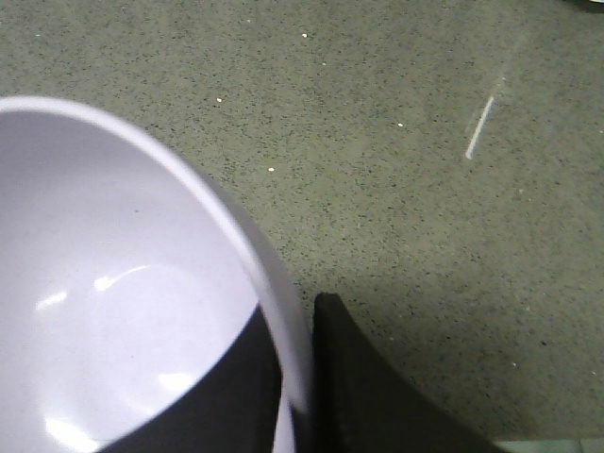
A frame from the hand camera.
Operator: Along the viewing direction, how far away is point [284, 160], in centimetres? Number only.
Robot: 45.8
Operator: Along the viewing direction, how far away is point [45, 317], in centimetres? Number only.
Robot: 15.9
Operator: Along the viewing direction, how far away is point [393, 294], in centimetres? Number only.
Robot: 39.4
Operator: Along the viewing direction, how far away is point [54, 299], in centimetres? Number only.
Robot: 16.0
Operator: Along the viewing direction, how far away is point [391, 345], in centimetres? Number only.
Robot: 37.5
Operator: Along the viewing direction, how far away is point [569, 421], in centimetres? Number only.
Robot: 34.5
